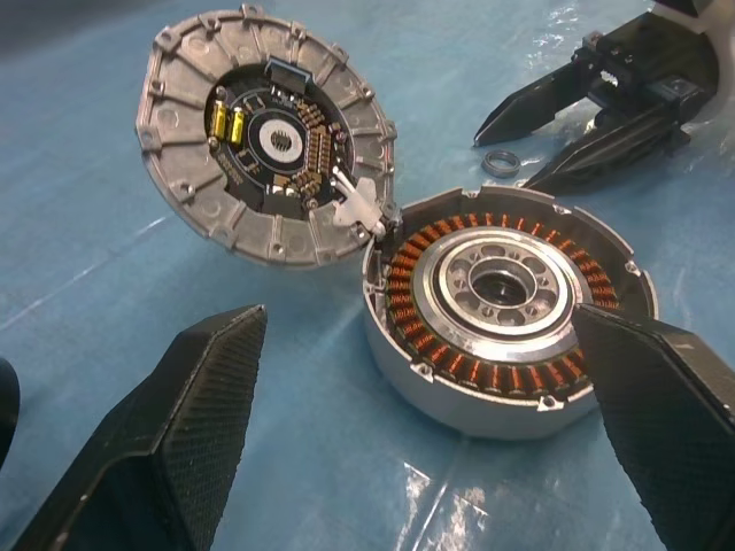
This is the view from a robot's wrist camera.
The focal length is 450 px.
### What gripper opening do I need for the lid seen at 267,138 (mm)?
Best guess: 89 mm.

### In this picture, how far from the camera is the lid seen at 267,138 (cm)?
Depth: 15.6 cm.

